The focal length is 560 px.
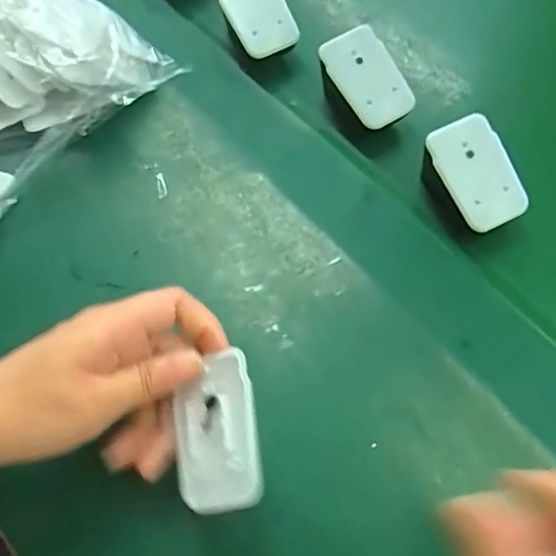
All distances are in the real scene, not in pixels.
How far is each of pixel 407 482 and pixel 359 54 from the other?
27.4cm

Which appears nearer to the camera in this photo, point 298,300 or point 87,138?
point 298,300

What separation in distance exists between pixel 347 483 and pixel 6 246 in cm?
25.7

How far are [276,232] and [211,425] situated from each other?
0.143 meters

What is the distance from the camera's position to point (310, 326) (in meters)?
0.332

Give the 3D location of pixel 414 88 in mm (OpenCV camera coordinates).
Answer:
(100, -138, 413)

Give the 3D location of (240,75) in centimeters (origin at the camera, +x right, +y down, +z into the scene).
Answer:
(-2.7, -14.7, 41.2)

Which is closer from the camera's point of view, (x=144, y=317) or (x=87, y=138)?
(x=144, y=317)

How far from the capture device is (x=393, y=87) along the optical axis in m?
0.369

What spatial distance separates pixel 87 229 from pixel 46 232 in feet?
0.083

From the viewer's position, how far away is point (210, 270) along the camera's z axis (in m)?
0.344

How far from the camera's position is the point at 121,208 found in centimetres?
37.4

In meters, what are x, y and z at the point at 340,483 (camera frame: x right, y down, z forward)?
(0.038, 0.125, 0.333)

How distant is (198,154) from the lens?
1.261 feet

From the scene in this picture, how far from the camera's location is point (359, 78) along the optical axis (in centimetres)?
37.3

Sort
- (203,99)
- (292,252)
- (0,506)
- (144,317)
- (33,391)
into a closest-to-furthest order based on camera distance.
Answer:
(33,391) → (144,317) → (0,506) → (292,252) → (203,99)

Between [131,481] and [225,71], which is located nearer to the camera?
[131,481]

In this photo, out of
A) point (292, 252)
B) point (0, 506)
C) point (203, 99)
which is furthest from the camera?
point (203, 99)

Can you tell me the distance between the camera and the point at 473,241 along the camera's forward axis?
14.14 inches

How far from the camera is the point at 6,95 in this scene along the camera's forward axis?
0.375m

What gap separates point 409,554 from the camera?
0.322 meters

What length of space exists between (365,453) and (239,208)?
173 millimetres

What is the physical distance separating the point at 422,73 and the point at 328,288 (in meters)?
0.188
